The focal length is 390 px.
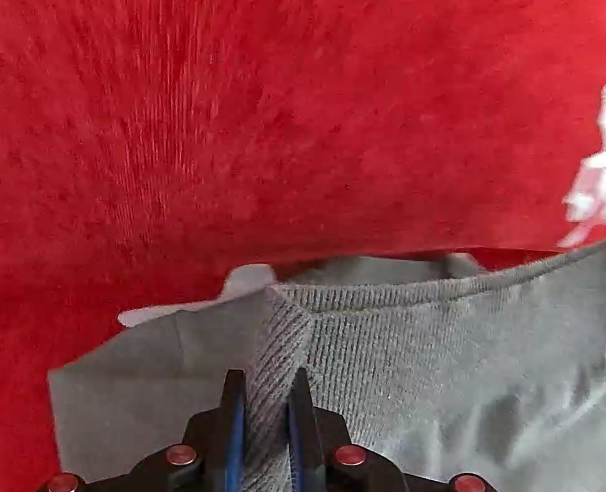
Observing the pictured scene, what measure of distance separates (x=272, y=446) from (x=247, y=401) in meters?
0.016

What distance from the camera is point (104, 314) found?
0.763 feet

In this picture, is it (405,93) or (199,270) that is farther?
(199,270)

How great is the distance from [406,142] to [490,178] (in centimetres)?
7.9

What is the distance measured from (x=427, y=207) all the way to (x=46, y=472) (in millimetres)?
295

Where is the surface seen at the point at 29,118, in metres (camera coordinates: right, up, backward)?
(-0.112, 0.057, -0.126)

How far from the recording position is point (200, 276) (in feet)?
0.847

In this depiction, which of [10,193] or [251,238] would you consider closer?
[10,193]

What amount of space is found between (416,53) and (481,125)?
65 millimetres

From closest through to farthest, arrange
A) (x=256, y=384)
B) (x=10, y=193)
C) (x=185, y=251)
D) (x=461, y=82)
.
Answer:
1. (x=256, y=384)
2. (x=10, y=193)
3. (x=461, y=82)
4. (x=185, y=251)

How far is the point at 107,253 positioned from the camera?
212 millimetres

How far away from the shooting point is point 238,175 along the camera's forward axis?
7.35 inches

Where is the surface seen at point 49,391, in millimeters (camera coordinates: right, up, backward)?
(-156, -88, -188)

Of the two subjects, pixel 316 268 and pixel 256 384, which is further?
pixel 316 268

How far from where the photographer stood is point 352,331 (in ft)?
0.434

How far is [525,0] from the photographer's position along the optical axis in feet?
0.516

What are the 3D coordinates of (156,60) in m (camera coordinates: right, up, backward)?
(-0.055, 0.073, -0.130)

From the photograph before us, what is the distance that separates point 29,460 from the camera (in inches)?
6.48

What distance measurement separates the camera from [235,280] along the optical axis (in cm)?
25.2

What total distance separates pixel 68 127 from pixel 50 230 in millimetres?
73

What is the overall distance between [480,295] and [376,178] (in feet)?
0.292

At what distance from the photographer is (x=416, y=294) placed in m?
0.141

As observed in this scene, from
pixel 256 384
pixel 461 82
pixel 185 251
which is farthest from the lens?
pixel 185 251
